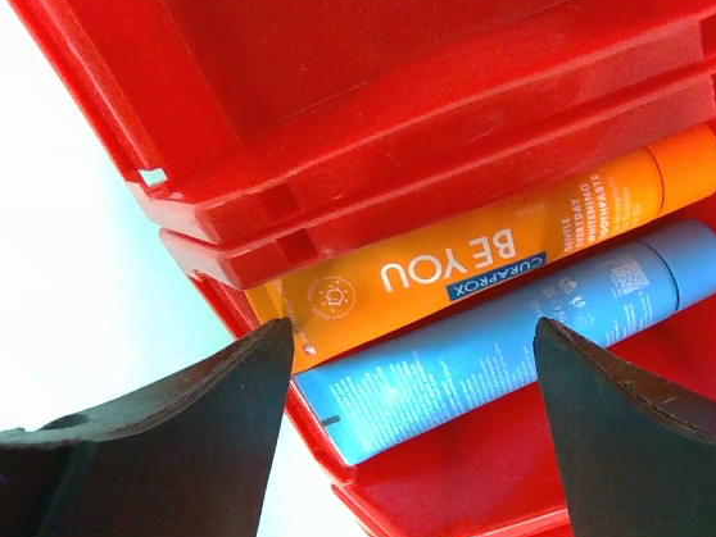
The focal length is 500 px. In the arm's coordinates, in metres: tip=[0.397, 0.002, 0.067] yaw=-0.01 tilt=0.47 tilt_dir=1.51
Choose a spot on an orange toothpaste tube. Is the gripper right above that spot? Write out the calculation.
Orange toothpaste tube: pixel (349, 300)
Spot straight below the gripper: (411, 315)
Error right in the picture ≈ -0.019 m
Error up in the picture ≈ 0.007 m
Picture right, in the arm's axes = (cos(yaw), sin(yaw)) = (cos(-0.01), sin(-0.01)) = (1.000, -0.010)
Picture up, in the arm's axes = (-sin(yaw), cos(yaw)) = (0.010, 1.000)
Move = error right × picture right + error up × picture up = -0.019 × (1.000, -0.010) + 0.007 × (0.010, 1.000) = (-0.019, 0.007) m
Goal = tip + move = (0.397, 0.002) + (-0.019, 0.007) = (0.378, 0.009) m
Length of the move = √((-0.019)² + 0.007²) = 0.02025 m
Lined up (within 0.02 m)? 0.02025 ≥ 0.02, so no
